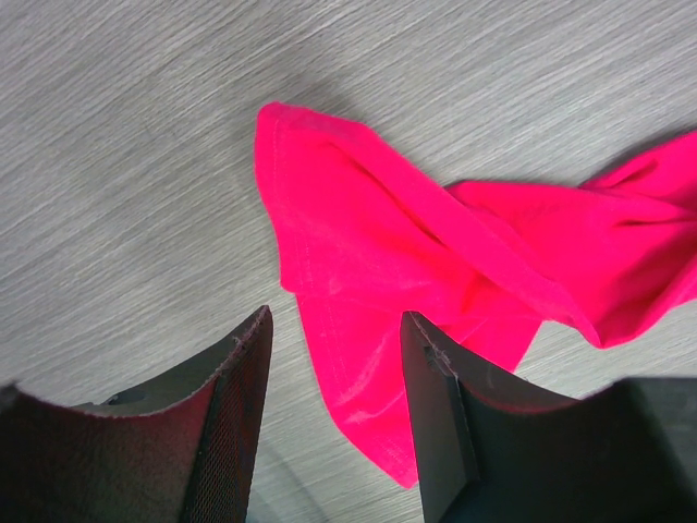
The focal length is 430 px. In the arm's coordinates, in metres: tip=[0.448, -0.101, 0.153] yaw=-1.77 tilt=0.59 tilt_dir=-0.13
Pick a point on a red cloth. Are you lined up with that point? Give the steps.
Red cloth: pixel (494, 258)
Spot straight below the gripper: (350, 241)
Gap right in the image ≈ 0.078 m
Gap up in the image ≈ -0.003 m
Image right, in the arm's axes = (cos(yaw), sin(yaw)) = (cos(-1.77), sin(-1.77)) = (-0.198, -0.980)
Image up, in the arm's axes = (-sin(yaw), cos(yaw)) = (0.980, -0.198)
Move = gap right · image right + gap up · image up = 0.078 · (-0.198, -0.980) + (-0.003) · (0.980, -0.198) = (-0.018, -0.076) m
Target = tip + move = (0.448, -0.101) + (-0.018, -0.076) = (0.430, -0.177) m
Length of the move = √((-0.018)² + (-0.076)²) = 0.078 m
Lined up (within 0.02 m)? 0.078 ≥ 0.02, so no
